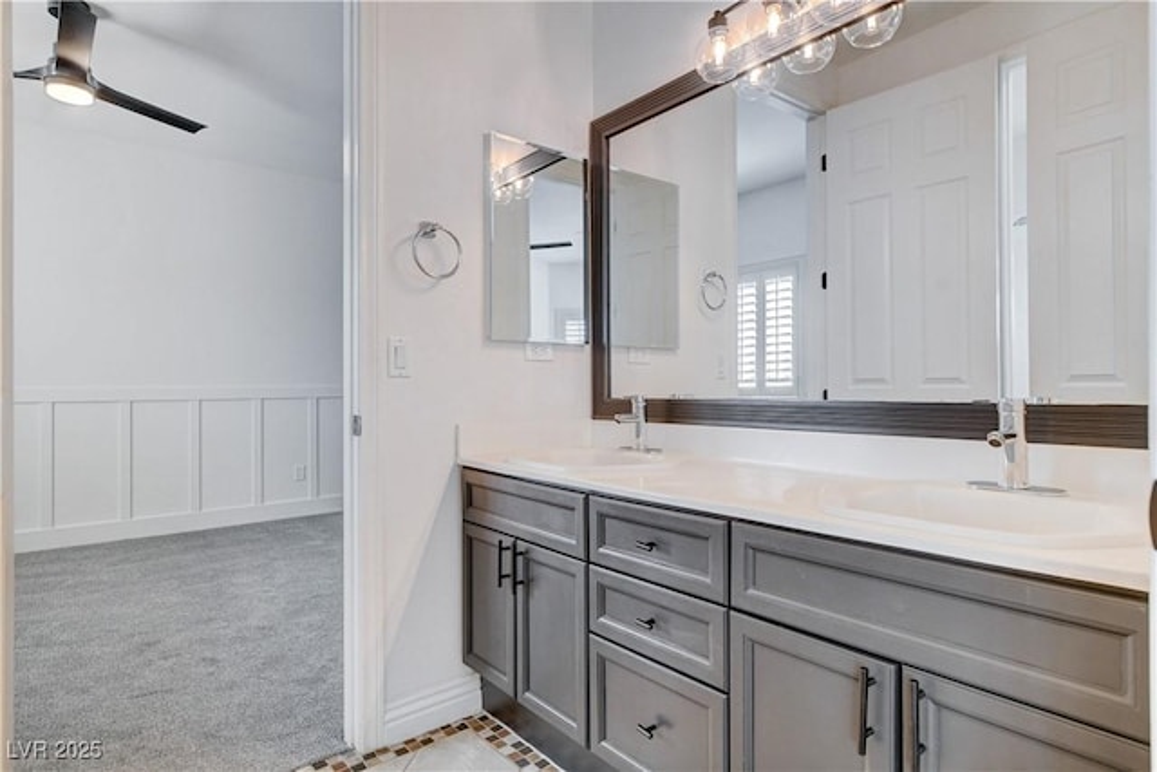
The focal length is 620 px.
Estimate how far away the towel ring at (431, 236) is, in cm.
190.5
